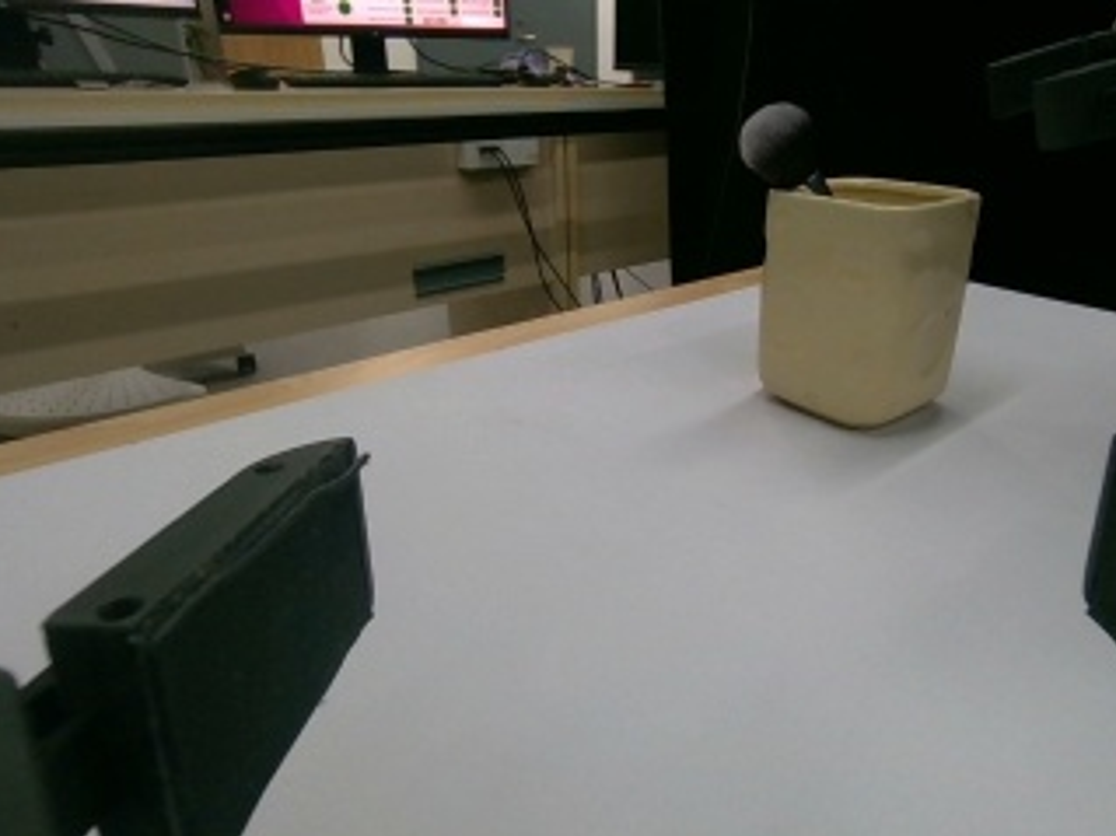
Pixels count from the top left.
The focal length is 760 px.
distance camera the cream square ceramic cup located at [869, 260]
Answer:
12.9 in
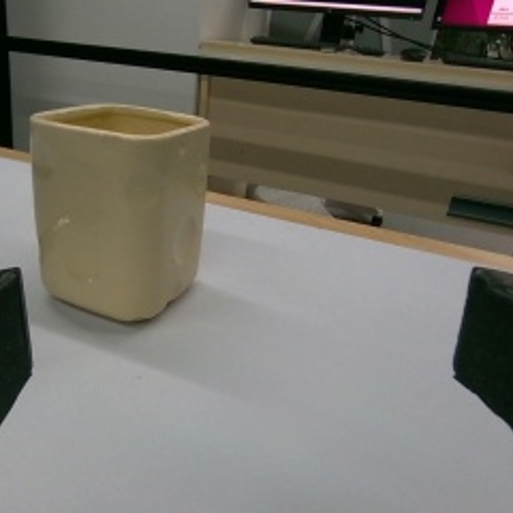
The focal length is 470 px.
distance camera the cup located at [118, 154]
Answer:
8.6 in
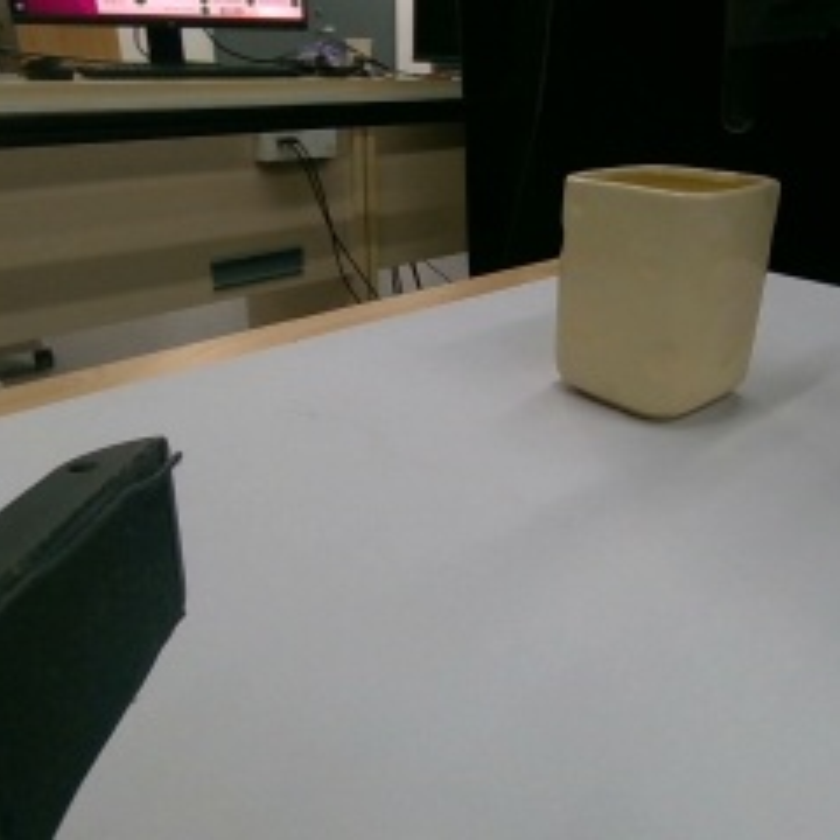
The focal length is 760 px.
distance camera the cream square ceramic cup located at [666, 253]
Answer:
12.8 in
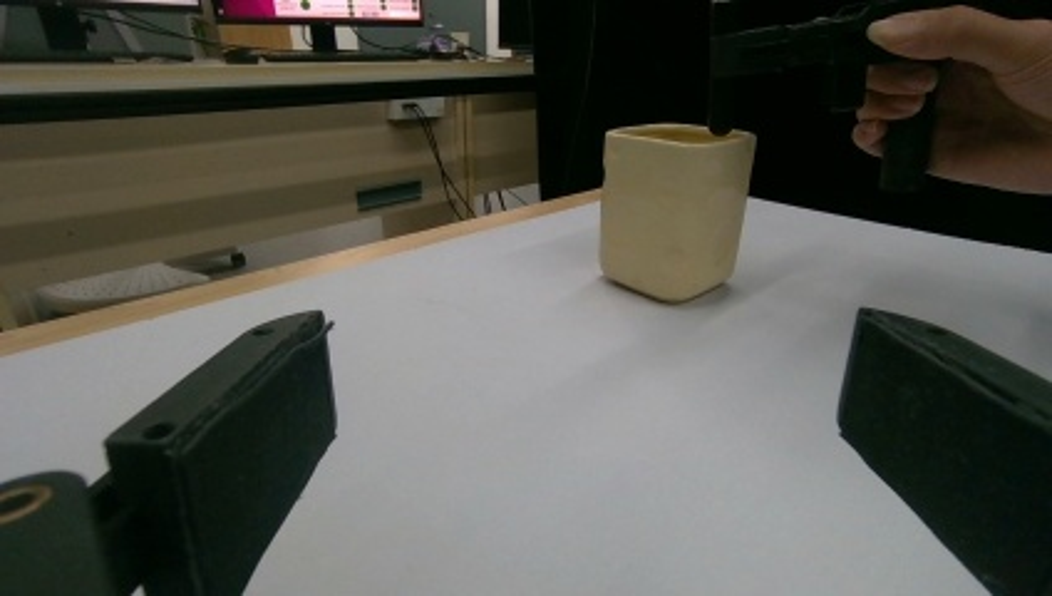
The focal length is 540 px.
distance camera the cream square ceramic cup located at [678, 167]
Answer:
12.8 in
